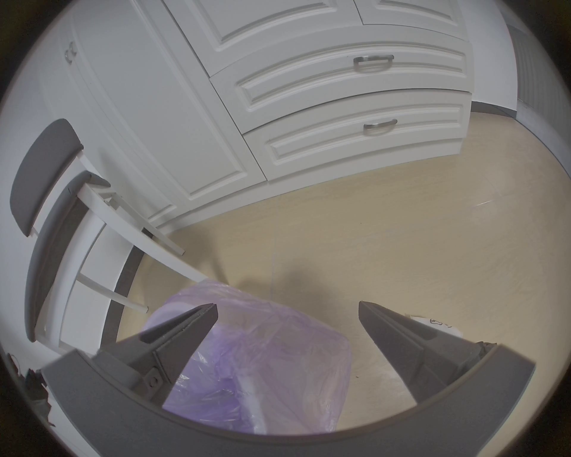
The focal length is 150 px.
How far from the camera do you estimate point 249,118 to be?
0.362 m

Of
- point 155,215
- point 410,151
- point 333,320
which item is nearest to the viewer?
point 333,320

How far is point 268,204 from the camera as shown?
590mm

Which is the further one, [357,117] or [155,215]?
[155,215]

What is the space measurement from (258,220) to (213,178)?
0.750ft

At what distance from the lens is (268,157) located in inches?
18.27

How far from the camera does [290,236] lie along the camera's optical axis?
45.4 cm

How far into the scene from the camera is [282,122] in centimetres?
37.4

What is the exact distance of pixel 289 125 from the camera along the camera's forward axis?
382 millimetres

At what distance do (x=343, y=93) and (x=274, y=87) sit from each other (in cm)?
17.5

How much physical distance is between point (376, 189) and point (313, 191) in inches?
8.48

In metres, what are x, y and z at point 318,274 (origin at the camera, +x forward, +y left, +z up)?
(0.355, -0.079, -0.109)

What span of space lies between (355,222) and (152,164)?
0.734 metres

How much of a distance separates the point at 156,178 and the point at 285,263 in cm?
60.8

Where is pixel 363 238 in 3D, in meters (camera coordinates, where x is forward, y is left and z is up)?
(0.363, -0.197, -0.023)

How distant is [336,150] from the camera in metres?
0.437

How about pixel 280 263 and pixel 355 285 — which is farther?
pixel 280 263

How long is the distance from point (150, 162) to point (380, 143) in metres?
0.816

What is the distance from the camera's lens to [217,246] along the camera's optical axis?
0.556m

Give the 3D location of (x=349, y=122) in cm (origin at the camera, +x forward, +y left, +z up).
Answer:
(36.4, -18.3, 30.1)

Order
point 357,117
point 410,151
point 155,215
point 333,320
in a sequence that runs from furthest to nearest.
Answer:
point 155,215
point 410,151
point 357,117
point 333,320

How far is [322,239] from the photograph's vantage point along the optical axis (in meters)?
0.409

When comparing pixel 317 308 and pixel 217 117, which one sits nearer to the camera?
pixel 317 308
